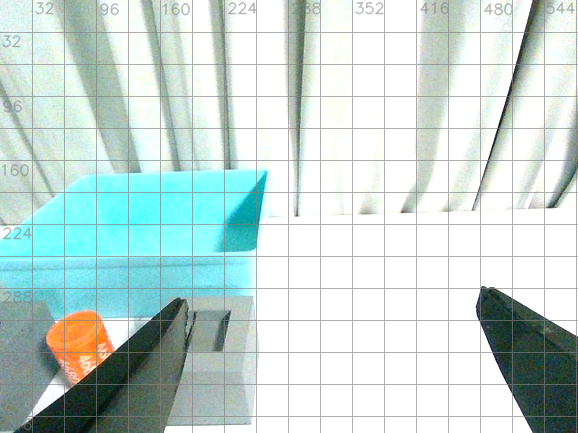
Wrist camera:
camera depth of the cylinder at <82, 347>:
31.4 cm.
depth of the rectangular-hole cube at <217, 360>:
29.7 cm.
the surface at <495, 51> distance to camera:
48.3 cm.
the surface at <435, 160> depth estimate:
58.6 cm.
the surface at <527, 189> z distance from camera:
61.9 cm.
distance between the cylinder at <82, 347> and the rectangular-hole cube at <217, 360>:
12.4 cm.
